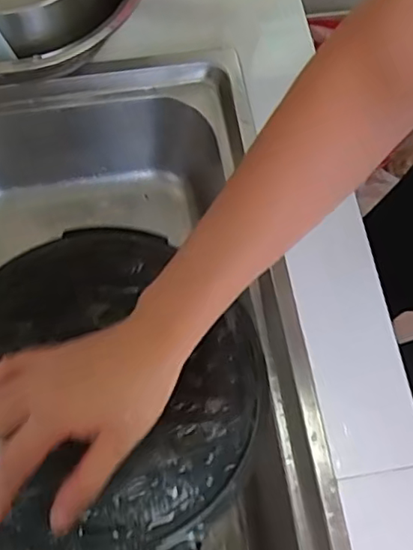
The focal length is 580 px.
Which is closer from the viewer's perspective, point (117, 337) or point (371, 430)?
point (117, 337)

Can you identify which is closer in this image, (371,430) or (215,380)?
(215,380)

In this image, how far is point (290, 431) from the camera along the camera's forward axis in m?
0.512

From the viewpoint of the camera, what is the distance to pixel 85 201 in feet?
2.324

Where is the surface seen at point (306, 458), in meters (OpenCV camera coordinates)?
(0.080, 0.144, 0.508)

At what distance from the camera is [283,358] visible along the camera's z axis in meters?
0.523

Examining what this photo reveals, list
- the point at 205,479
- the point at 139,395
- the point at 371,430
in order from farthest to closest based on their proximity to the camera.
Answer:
the point at 371,430 → the point at 205,479 → the point at 139,395

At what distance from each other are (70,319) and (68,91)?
0.243 meters

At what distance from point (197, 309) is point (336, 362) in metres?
0.199

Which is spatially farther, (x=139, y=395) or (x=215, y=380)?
(x=215, y=380)

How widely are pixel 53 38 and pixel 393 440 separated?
448 millimetres

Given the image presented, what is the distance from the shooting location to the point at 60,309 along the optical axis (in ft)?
1.518

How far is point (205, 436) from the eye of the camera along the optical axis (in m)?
0.436

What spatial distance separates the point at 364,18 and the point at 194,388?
28.5 centimetres

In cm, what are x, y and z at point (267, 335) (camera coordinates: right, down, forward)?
(5.2, 4.9, 52.2)

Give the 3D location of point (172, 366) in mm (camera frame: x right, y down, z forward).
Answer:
(-22, 55, 375)

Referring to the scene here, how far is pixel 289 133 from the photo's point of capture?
0.345m

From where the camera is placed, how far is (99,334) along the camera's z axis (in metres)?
0.401

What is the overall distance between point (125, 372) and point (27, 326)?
0.411 feet

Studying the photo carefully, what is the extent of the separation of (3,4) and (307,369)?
39.8 cm

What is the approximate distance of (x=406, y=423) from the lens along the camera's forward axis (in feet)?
1.670

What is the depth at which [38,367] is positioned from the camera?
38.3 centimetres

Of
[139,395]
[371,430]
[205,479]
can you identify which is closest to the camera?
[139,395]
